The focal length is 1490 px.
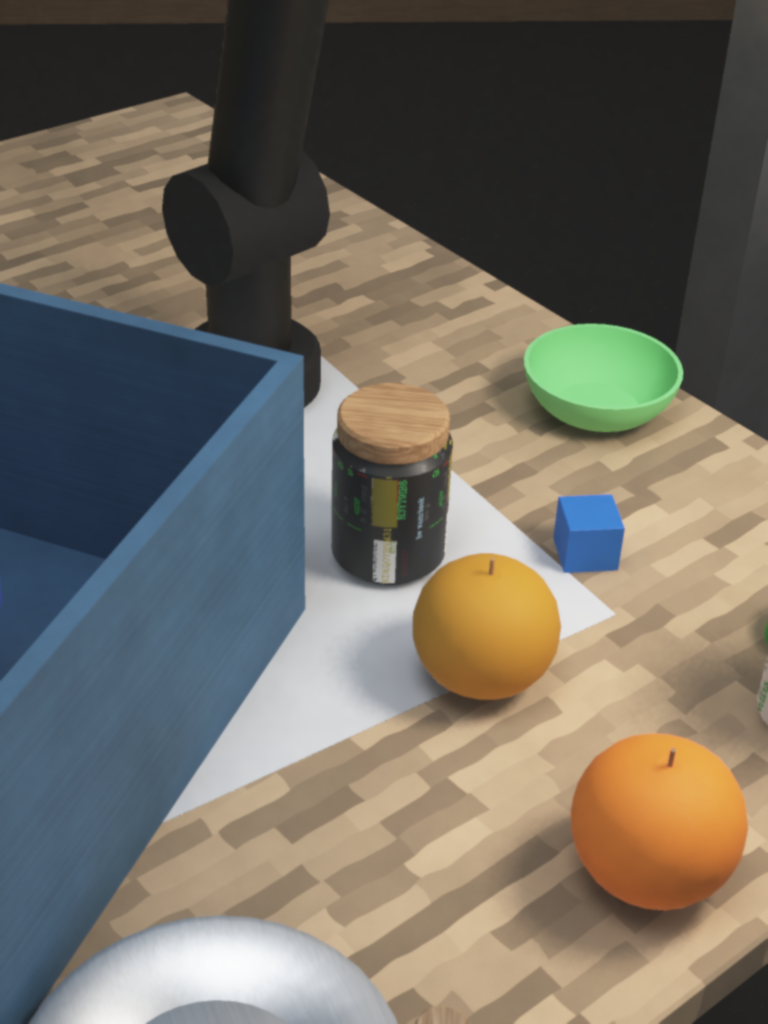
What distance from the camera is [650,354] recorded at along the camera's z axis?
102.8 centimetres

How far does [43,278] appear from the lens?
44.98 inches

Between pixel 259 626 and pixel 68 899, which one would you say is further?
pixel 259 626

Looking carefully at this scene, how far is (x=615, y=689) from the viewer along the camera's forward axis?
80.8 cm

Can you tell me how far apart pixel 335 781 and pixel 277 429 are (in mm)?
179

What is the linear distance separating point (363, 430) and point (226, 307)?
0.20 meters

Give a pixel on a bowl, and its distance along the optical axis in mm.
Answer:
(602, 376), 1041 mm

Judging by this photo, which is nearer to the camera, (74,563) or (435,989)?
(435,989)

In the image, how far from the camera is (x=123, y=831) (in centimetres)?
68.3

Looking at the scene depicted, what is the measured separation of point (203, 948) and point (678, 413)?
0.53m

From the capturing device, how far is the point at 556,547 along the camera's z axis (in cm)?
89.9

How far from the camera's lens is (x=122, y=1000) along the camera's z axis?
0.64 meters

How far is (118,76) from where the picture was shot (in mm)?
3243

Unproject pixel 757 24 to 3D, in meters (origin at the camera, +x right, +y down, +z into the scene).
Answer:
(0.341, -0.444, 1.359)

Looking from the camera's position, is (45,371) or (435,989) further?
(45,371)

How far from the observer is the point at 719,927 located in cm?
68.7

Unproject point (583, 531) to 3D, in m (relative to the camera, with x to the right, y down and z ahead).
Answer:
(0.116, 0.011, 0.864)

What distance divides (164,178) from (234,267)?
1.325ft
